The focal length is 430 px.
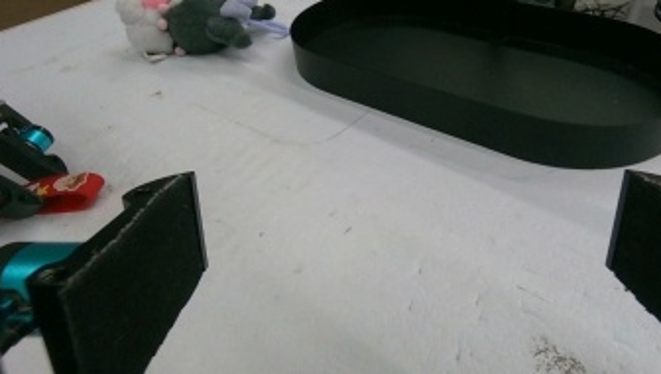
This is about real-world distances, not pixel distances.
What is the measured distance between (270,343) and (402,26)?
32.2 centimetres

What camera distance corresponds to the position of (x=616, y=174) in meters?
0.22

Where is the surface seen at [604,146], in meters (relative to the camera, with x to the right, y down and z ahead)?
(0.144, -0.021, 0.214)

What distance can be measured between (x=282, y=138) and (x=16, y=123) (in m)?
0.15

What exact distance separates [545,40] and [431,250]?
0.23 meters

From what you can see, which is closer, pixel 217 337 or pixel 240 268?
pixel 217 337

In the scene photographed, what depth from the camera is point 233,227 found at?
229mm

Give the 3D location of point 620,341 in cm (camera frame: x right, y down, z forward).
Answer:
(11.0, 5.9, 15.6)

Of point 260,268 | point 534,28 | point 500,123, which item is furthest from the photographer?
point 534,28

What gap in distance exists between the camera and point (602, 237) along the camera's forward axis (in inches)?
7.58

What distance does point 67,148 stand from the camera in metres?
0.30

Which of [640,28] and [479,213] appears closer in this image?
[479,213]

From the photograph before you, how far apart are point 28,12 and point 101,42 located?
1.21m

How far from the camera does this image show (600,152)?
0.22m

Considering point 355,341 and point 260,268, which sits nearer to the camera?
point 355,341

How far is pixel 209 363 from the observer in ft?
0.57

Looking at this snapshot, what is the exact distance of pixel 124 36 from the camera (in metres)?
0.46

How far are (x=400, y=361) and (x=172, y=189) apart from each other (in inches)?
4.76

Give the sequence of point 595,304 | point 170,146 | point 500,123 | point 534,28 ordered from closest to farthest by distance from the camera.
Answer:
point 595,304 → point 500,123 → point 170,146 → point 534,28

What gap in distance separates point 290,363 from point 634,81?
29.3 cm

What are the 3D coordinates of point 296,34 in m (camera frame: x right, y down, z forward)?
(-0.028, -0.128, 0.356)

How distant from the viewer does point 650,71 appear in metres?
0.28

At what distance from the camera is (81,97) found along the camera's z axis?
363mm
